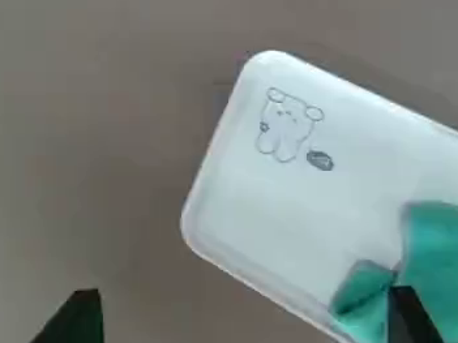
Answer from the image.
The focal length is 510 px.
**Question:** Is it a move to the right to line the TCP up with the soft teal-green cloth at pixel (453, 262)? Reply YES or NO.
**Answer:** YES

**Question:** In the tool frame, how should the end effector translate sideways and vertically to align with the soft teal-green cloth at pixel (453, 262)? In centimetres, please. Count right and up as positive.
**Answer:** [15.2, -9.5]

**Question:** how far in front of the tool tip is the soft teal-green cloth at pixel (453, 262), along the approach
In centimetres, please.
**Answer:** 24.8

